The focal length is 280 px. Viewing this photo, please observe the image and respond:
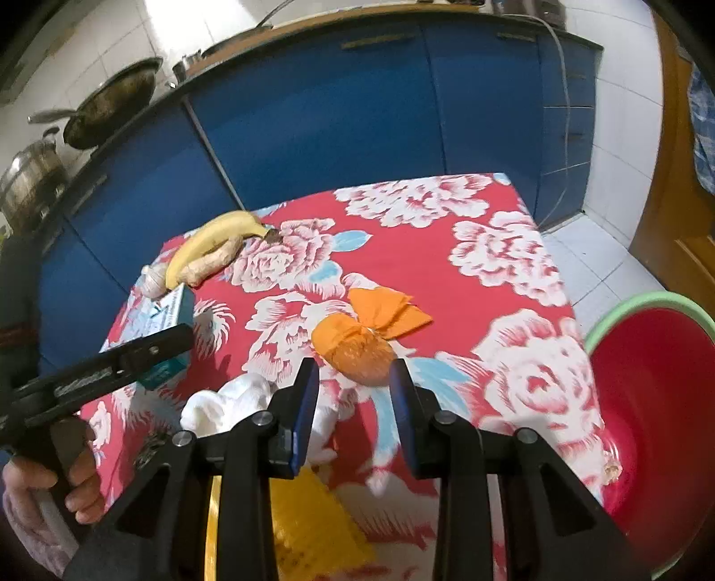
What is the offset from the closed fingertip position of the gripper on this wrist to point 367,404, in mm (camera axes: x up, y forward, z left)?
(-26, 21, -5)

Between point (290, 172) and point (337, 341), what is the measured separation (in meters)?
0.448

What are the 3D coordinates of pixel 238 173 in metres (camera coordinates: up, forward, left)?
(0.236, 0.456, 0.226)

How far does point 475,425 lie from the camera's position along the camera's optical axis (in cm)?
12.4

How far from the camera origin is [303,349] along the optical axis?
188mm

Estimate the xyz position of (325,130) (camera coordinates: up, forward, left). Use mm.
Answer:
(316, 454, 58)

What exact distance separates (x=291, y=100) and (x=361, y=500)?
1.799ft

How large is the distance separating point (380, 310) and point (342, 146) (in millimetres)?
441

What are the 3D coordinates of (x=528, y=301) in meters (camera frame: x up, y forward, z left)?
(-0.004, 0.161, -0.118)

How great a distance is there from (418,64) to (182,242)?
563mm

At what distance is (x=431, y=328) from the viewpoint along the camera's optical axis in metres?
0.171

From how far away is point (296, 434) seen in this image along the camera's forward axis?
0.075 metres

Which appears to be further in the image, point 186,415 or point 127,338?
point 127,338

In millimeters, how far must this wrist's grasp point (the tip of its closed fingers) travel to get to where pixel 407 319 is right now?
58

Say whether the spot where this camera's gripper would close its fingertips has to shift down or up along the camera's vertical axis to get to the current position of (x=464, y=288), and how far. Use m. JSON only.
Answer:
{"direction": "up", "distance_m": 0.042}

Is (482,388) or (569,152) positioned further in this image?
(569,152)

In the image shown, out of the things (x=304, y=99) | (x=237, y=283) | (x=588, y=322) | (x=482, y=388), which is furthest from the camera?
(x=588, y=322)

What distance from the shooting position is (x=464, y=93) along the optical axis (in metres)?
0.456

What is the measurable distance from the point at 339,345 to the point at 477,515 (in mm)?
117

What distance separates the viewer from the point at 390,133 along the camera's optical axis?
49.4 cm

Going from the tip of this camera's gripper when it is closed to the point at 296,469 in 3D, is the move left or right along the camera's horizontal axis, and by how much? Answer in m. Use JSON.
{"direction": "left", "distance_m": 0.018}

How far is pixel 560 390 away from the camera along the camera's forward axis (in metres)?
0.118

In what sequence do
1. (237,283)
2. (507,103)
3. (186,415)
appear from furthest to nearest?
1. (507,103)
2. (237,283)
3. (186,415)

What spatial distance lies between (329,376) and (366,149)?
1.601ft

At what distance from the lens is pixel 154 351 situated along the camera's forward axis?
0.131 metres

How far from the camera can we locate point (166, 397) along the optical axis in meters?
0.190

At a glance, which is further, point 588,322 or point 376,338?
point 588,322
